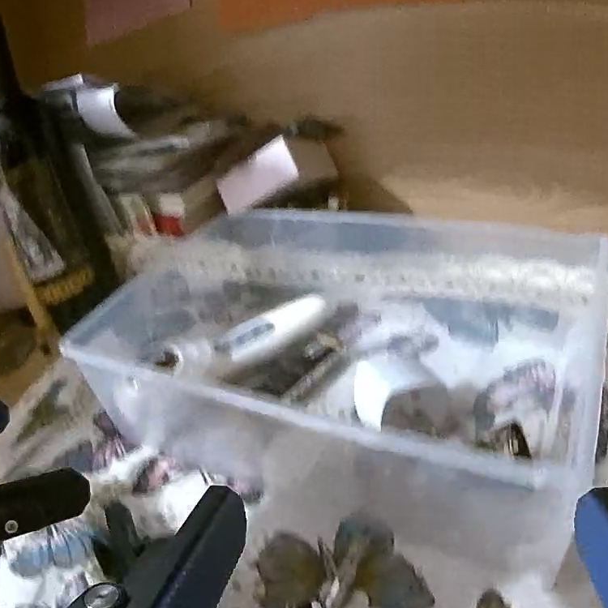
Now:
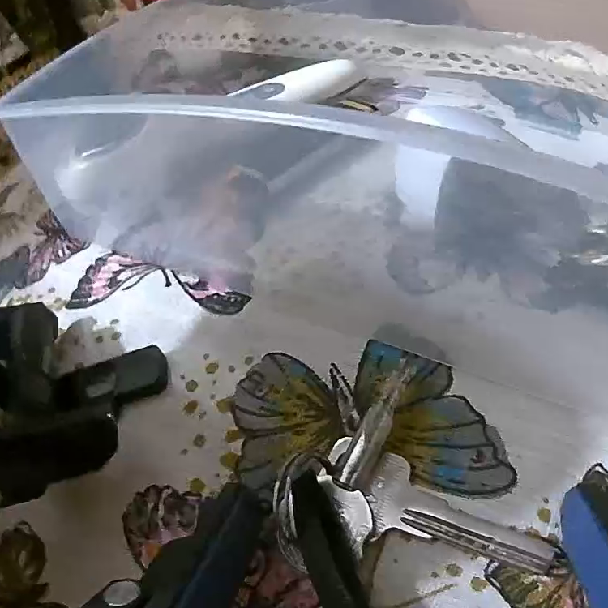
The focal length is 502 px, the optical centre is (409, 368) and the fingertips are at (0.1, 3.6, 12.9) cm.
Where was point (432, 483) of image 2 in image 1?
[382, 606]
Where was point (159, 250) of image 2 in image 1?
[196, 455]
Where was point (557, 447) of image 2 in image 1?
[463, 583]
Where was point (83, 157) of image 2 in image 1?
[134, 385]
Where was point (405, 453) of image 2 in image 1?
[365, 590]
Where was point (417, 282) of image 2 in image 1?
[375, 479]
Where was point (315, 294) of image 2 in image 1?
[307, 489]
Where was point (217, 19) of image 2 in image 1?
[218, 250]
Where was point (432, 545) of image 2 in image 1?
out of view
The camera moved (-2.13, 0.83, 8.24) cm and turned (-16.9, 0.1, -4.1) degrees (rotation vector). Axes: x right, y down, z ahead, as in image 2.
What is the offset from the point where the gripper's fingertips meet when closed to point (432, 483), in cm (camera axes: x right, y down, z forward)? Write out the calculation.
Match in image 1: (382, 606)
Lens distortion: too large to triangulate
Estimated depth ≈ 12.1 cm
Right of the camera = (x − centre x) × depth ÷ focal length = (432 − 409) × 12.1 ÷ 502 = 0.6 cm
Down from the camera = (y − centre y) × depth ÷ focal length = (483 − 368) × 12.1 ÷ 502 = 2.8 cm
Offset = (right, down, depth) − fingertips = (0.6, 2.8, 12.1) − (0.1, 3.6, 12.9) = (0.5, -0.8, -0.8) cm
Between the fingers? maybe
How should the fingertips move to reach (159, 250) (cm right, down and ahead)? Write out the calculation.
Match in image 1: (196, 455)
Lens distortion: too large to triangulate
Estimated depth ≈ 15.4 cm
Right of the camera ≈ -8.6 cm
Down from the camera ≈ -4.0 cm
Offset = (right, down, depth) − fingertips = (-8.6, -4.0, 15.4) − (0.1, 3.6, 12.9) = (-8.7, -7.6, 2.5) cm
Between the fingers? no
